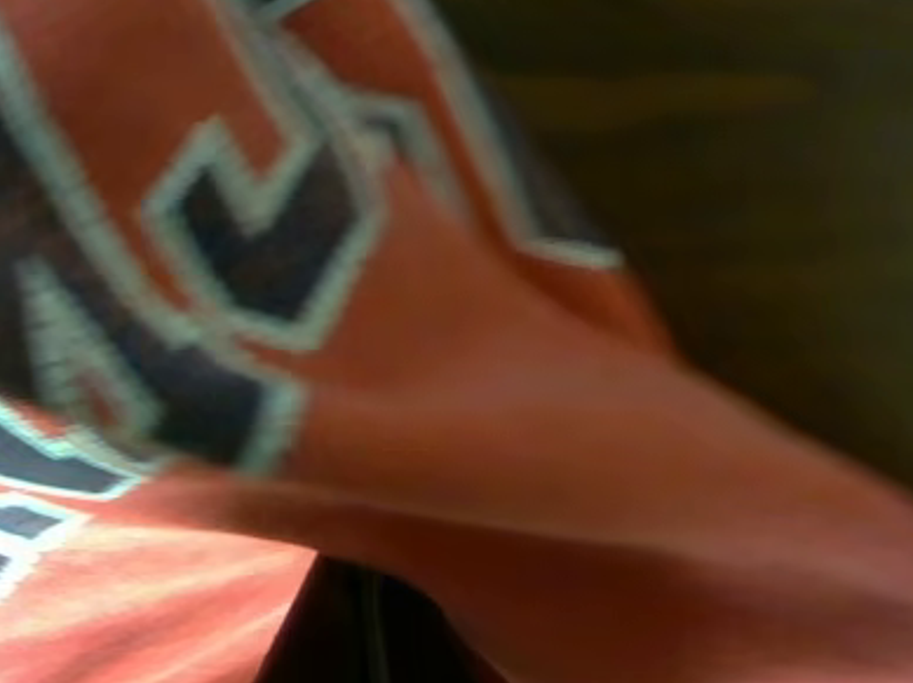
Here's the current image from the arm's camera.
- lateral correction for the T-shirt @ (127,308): Left
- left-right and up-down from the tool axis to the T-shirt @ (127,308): Left by 26 millimeters; up by 36 millimeters
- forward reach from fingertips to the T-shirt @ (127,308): 7 millimeters
